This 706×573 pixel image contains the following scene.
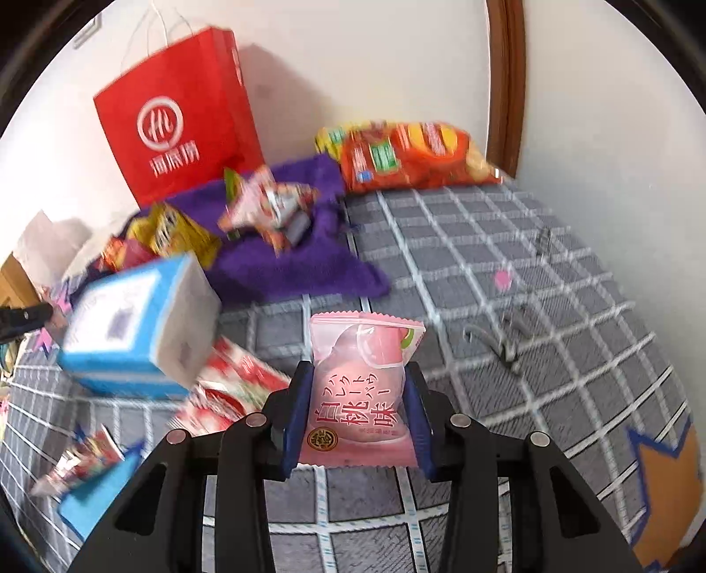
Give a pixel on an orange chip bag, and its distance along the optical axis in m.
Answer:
(415,154), 0.282 m

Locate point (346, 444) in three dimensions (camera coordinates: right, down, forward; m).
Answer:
(-0.005, 0.054, 0.092)

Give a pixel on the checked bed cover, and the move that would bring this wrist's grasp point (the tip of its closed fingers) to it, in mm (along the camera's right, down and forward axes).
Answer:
[507, 282], offset (117, -50, 63)

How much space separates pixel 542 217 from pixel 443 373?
9.44 inches

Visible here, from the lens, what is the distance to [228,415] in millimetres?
133

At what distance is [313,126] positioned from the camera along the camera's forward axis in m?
0.409

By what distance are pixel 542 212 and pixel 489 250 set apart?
0.131 metres

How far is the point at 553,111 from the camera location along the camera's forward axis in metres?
0.283

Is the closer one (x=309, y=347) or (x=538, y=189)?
(x=309, y=347)

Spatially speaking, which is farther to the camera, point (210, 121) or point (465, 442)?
point (210, 121)

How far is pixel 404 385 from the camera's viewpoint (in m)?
0.102

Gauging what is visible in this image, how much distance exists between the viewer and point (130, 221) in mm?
305

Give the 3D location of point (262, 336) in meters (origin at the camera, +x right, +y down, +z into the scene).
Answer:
(-0.068, 0.026, 0.184)

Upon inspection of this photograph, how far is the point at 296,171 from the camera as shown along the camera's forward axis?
314 mm

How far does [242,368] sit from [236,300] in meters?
0.076

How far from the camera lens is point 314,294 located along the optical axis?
20.2 centimetres

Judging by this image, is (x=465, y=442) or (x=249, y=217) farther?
(x=249, y=217)

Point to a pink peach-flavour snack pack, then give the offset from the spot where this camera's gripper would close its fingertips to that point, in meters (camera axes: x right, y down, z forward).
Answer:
(360, 396), offset (0.000, -0.001, -0.033)

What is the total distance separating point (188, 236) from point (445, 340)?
0.764 feet

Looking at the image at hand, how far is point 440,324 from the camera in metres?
0.173

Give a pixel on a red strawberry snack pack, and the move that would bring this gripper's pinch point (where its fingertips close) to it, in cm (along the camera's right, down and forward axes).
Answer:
[224,392], offset (-7.6, 1.6, 0.4)
